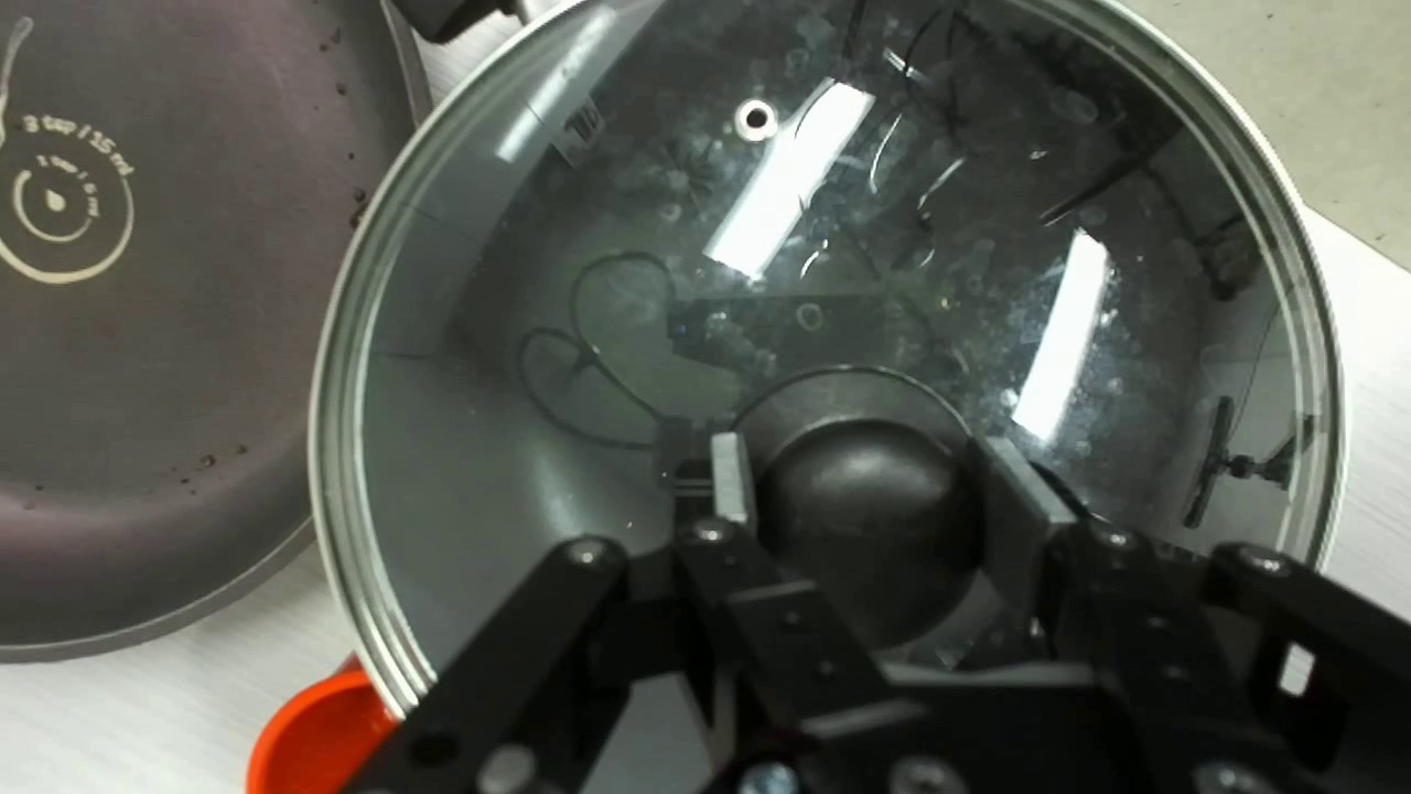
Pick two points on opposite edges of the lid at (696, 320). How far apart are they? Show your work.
True span ≈ 24.1 cm
Edges: (321, 383), (1297, 222)
Apparent span = √((1297 − 321)² + (383 − 222)²) = 989 px
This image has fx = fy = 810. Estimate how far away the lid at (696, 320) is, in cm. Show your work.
Depth = focal length × true span ÷ apparent span = 810 × 24.1 ÷ 989 = 19.7 cm
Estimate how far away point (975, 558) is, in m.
0.158
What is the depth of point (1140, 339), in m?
0.205
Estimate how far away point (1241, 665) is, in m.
0.116
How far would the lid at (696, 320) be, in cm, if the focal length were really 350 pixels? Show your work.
Depth = focal length × true span ÷ apparent span = 350 × 24.1 ÷ 989 = 8.5 cm
